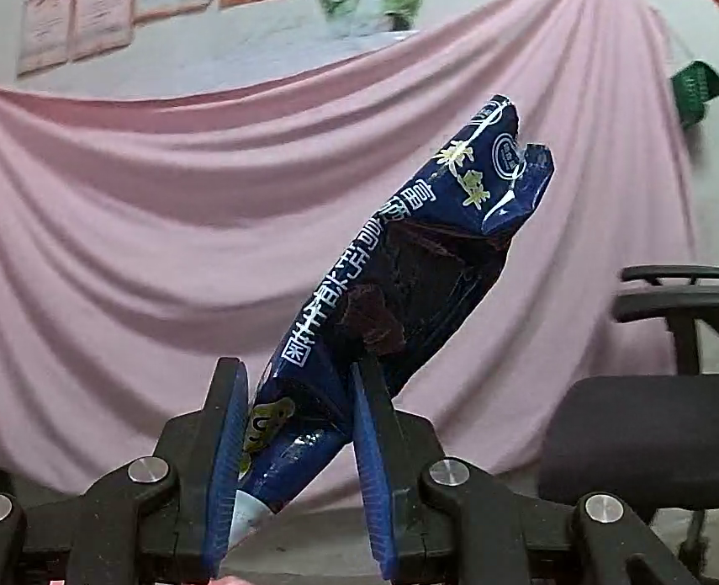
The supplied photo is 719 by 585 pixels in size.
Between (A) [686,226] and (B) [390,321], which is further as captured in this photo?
(A) [686,226]

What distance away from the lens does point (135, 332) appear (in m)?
1.061

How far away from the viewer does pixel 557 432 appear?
0.695m

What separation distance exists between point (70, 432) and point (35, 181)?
619 mm

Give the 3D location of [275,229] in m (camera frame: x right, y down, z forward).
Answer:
(-0.177, -0.133, 1.074)

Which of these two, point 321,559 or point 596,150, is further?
point 321,559

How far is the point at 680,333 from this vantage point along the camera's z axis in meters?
0.853

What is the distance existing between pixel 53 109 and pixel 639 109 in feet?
4.587

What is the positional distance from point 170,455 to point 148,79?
1.272 meters

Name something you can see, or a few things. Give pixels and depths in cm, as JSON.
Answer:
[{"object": "dark blue snack wrapper", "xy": [403, 266], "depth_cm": 10.8}]

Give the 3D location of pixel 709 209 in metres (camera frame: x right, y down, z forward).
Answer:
(0.842, -0.168, 1.015)

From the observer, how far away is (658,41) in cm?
97.3

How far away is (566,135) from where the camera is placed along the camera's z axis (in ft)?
3.339

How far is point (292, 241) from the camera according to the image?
1.061m

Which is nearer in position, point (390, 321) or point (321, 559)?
point (390, 321)

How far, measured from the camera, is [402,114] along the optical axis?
1042mm

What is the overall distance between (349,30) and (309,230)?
48.3 cm

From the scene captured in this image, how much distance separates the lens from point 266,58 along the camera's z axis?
3.622ft
